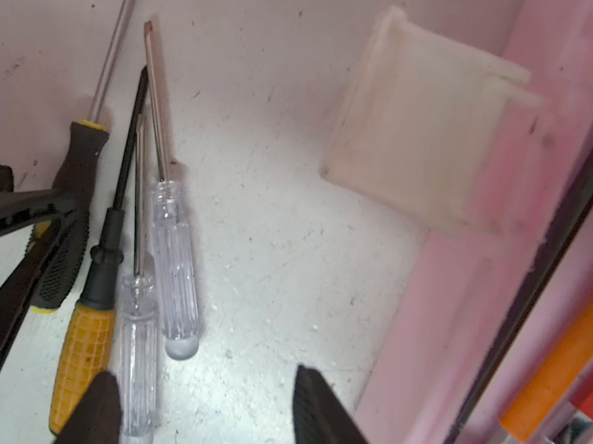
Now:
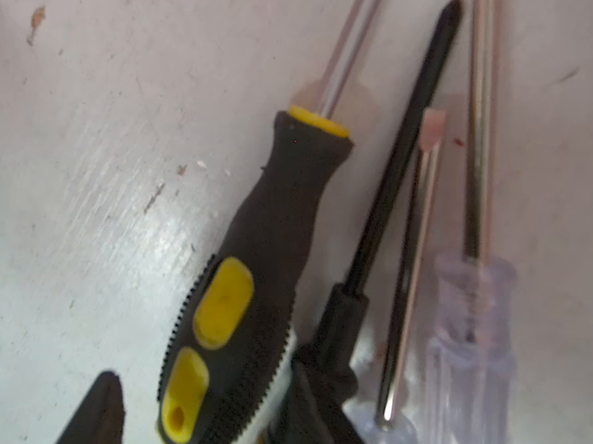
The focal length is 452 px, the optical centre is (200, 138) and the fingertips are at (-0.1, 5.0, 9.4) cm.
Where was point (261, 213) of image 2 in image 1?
[69, 172]
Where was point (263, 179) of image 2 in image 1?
[67, 157]
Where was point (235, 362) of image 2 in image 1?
[62, 249]
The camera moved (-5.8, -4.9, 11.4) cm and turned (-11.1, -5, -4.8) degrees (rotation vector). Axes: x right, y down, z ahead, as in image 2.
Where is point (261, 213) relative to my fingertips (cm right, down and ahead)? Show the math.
In image 1: (69, 172)
Lens distortion: small
Corrected for the turn = (69, 172) rotated by (11.1, 5, 4.8) degrees = (111, 75)
Shift in x = 111 - 261 = -150 px
Pixels from centre = 111 - 200 = -89 px
Depth = (focal length * move right - pixels from centre * move ahead) / shift = (452 * (-5.8) - (-89) * 11.4) / (-150) = (-2621.6 - (-1014.6)) / (-150) = -1607 / (-150) = 10.7 cm
Right of the camera = (x - centre x) * depth / focal length = (261 - 200) * 10.7 / 452 = 1.4 cm
Down from the camera = (y - centre y) * depth / focal length = (213 - 138) * 10.7 / 452 = 1.8 cm
From the fingertips = (right, down, depth) - fingertips = (1.4, 1.8, 10.7) - (-0.1, 5.0, 9.4) = (1.5, -3.2, 1.3) cm
Is that point where the fingertips would close? no
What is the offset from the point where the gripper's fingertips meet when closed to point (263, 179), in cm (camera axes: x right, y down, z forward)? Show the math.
In image 1: (67, 157)
Lens distortion: small
Corrected for the turn = (67, 157) rotated by (11.1, 5, 4.8) degrees = (110, 60)
Shift in x = 110 - 263 = -153 px
Pixels from centre = 110 - 200 = -90 px
Depth = (focal length * move right - pixels from centre * move ahead) / shift = (452 * (-5.8) - (-90) * 11.4) / (-153) = (-2621.6 - (-1026)) / (-153) = -1595.6 / (-153) = 10.4 cm
Right of the camera = (x - centre x) * depth / focal length = (263 - 200) * 10.4 / 452 = 1.4 cm
Down from the camera = (y - centre y) * depth / focal length = (179 - 138) * 10.4 / 452 = 0.9 cm
From the fingertips = (right, down, depth) - fingertips = (1.4, 0.9, 10.4) - (-0.1, 5.0, 9.4) = (1.5, -4.1, 1.0) cm
Is that point where the fingertips would close? no
